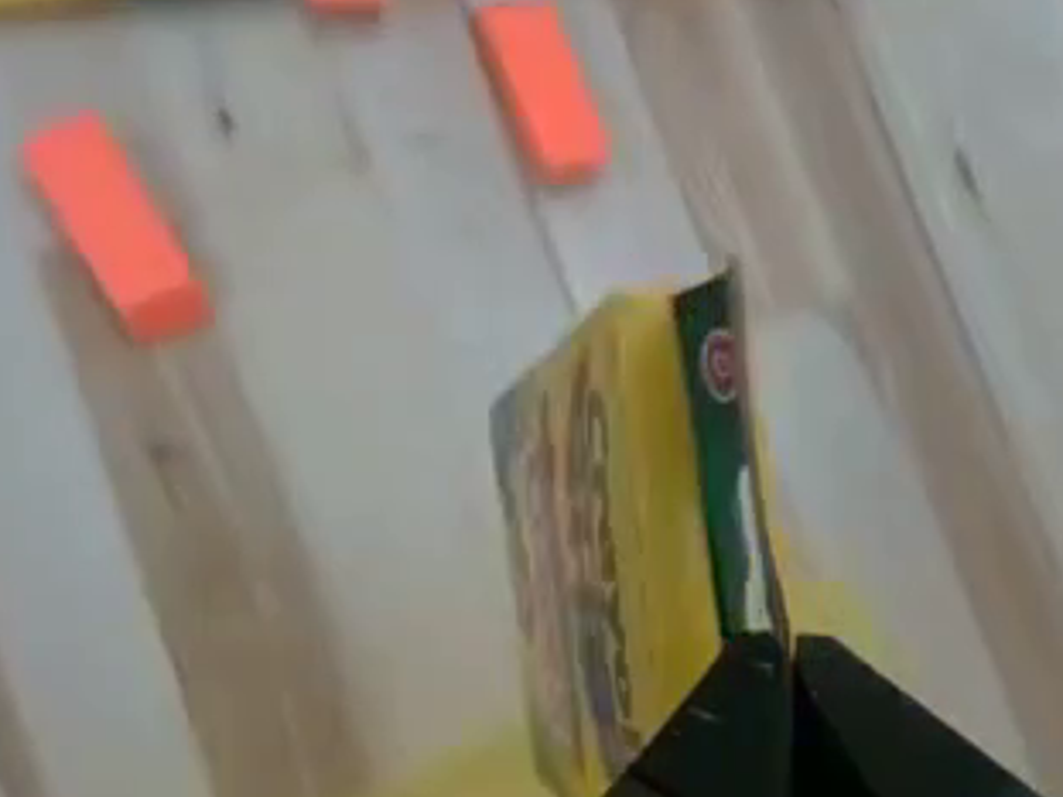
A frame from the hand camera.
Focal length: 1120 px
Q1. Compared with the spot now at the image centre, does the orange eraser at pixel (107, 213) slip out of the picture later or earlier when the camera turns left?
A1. later

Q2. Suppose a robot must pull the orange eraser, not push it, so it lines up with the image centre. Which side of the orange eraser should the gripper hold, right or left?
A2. right

